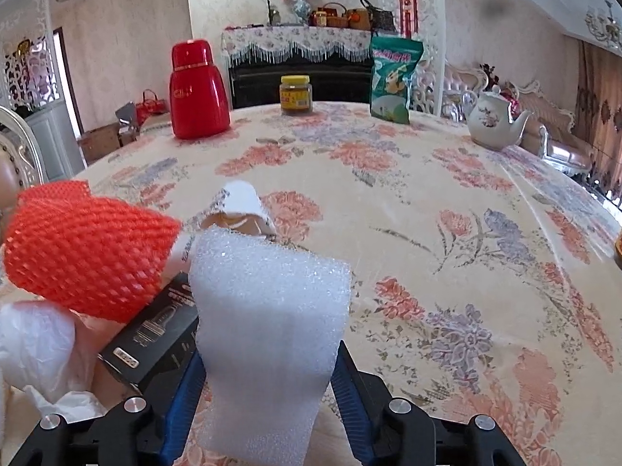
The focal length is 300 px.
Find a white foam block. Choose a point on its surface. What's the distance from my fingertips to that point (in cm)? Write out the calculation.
Where the fingertips would meet: at (269, 357), depth ≈ 12.9 cm
White foam block: at (271, 304), depth ≈ 8.7 cm
Ahead = object depth - fingertip depth = 8.7 - 12.9 = -4.2 cm
Right of the fingertips ≈ 0.0 cm
Down from the fingertips ≈ -2.8 cm
Total distance = √(ahead² + right² + down²) = √((-4.2)² + 0.0² + (-2.8)²) = 5.0 cm
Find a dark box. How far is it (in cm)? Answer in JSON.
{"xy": [159, 337], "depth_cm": 16.0}
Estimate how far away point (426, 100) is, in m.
1.925
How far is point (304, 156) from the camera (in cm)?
46.7
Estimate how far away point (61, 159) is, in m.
2.416
